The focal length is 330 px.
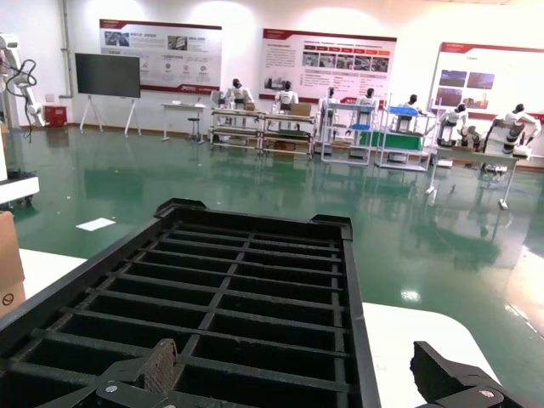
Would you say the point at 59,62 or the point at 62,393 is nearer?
the point at 62,393

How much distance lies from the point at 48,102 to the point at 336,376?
25.556ft

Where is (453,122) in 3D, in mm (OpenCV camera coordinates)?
(3278, -1522, 6033)

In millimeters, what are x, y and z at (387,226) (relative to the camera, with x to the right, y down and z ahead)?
(1126, 203, 3309)

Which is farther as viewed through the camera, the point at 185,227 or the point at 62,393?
the point at 185,227

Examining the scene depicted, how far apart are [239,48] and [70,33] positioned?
3280 mm

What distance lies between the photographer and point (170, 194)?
3596mm

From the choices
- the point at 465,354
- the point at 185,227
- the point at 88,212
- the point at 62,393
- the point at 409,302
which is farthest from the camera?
the point at 88,212

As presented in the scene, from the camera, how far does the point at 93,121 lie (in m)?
6.728

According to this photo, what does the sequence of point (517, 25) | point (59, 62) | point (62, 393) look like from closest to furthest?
point (62, 393), point (517, 25), point (59, 62)

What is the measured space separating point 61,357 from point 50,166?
15.371 feet

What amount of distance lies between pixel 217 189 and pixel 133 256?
3.443m

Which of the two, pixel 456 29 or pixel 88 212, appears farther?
pixel 456 29

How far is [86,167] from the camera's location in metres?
4.264

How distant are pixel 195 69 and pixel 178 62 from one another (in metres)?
0.339

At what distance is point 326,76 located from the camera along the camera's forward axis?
620.9 cm

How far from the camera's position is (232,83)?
6428 millimetres

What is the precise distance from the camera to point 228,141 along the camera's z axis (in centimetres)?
641.1

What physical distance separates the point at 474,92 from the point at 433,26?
1.393 m

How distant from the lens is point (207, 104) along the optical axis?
21.492 ft

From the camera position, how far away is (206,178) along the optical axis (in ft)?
14.065

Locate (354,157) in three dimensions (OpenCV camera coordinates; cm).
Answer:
(149.1, -90.2, 620.4)

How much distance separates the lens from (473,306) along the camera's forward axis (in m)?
2.111
